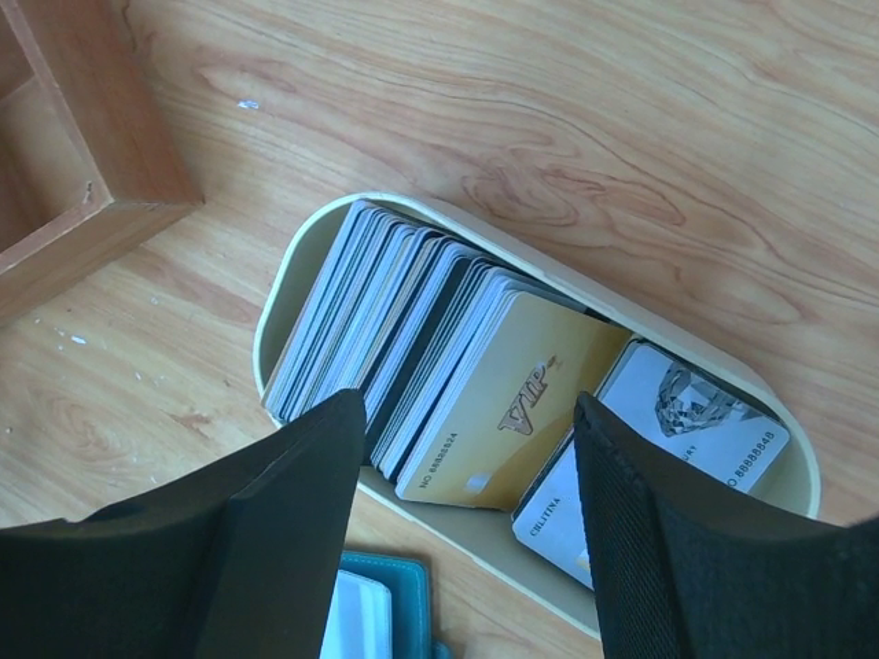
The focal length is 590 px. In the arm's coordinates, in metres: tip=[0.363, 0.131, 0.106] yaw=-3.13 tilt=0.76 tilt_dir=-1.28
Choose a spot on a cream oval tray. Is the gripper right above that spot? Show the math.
Cream oval tray: pixel (477, 529)
Where the gripper would land: (503, 367)
Offset right in the image ≈ -0.013 m
Offset up in the image ≈ -0.064 m
Image right, in the arm's axes = (cos(yaw), sin(yaw)) = (cos(-3.13), sin(-3.13)) = (-1.000, -0.012)
Image up, in the arm's axes = (-sin(yaw), cos(yaw)) = (0.012, -1.000)
Move = offset right × image right + offset up × image up = -0.013 × (-1.000, -0.012) + (-0.064) × (0.012, -1.000) = (0.012, 0.064) m
Goal = tip + move = (0.363, 0.131) + (0.012, 0.064) = (0.375, 0.195) m
Distance to move = √(0.012² + 0.064²) = 0.065 m
Lined up (within 0.02 m)? 0.065 ≥ 0.02, so no
